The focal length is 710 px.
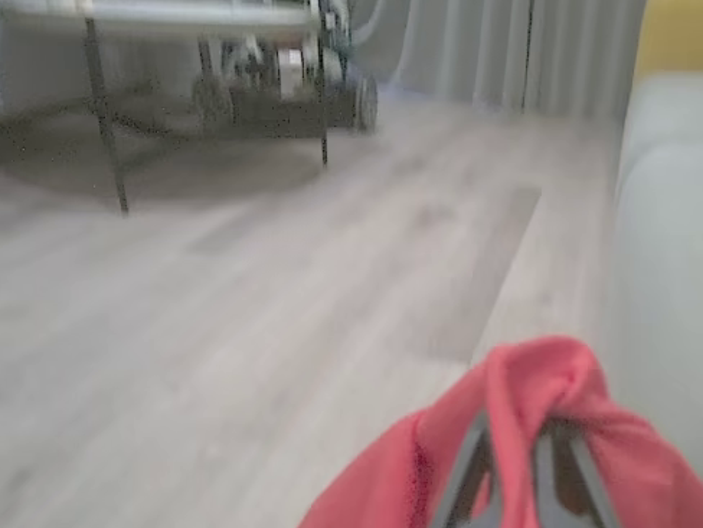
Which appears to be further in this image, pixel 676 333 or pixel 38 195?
pixel 38 195

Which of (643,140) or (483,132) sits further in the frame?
(483,132)

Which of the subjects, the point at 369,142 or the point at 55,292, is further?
the point at 369,142

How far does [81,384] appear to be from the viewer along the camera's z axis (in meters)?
1.187

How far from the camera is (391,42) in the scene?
145.53 inches

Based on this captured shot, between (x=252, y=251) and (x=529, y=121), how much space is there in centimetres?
194.2

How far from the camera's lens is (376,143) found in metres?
2.736

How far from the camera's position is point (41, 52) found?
2.330 meters

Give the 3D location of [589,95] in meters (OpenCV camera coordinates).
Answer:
(1.155, -0.829, 3.414)

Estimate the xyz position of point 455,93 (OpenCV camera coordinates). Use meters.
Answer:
(0.531, -0.852, 3.653)

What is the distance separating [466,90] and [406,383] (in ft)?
8.959

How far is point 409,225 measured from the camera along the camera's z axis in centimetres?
188.0

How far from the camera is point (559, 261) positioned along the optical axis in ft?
5.418

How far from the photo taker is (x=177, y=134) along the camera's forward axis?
2.406m

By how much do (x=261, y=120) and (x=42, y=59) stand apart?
682mm

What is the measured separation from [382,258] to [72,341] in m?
0.654

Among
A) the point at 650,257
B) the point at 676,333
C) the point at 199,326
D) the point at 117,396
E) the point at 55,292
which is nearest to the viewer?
the point at 676,333

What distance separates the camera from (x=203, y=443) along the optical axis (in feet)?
3.383

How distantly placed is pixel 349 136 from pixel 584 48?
4.419 ft

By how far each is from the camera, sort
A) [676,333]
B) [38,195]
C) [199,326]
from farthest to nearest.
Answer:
[38,195], [199,326], [676,333]

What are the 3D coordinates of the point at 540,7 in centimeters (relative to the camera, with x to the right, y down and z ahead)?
(88.8, -120.1, 337.3)

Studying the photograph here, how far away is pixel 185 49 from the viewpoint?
10.604 feet

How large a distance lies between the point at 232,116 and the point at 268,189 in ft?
2.216
